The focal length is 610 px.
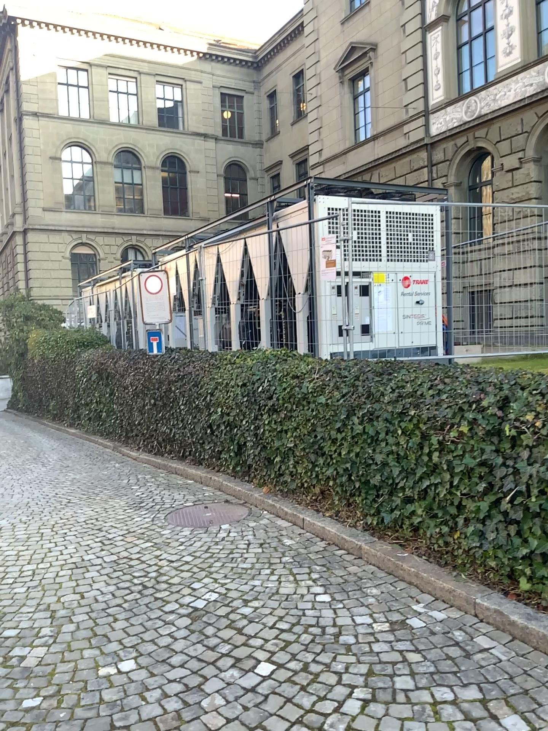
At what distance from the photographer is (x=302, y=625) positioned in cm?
317

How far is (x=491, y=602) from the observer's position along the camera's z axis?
317 centimetres

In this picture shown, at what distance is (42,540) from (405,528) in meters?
2.71

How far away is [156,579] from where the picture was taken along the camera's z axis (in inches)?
151

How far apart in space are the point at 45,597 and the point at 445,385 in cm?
281

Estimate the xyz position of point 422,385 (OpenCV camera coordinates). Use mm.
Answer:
(1016, 190, 4121)

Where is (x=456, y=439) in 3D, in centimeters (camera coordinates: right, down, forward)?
(112, 50, 369)

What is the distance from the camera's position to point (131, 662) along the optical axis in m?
2.92

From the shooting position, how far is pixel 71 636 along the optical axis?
3178 millimetres

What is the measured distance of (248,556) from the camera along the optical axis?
4105 mm

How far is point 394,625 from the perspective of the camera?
123 inches

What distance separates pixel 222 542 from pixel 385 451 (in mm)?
1350

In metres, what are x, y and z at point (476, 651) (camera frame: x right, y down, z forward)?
(0.96, 1.38, 2.85)

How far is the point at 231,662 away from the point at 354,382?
2360mm

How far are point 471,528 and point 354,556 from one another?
0.85 metres

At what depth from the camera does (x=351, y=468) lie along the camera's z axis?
15.0ft

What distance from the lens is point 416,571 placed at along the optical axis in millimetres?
3592
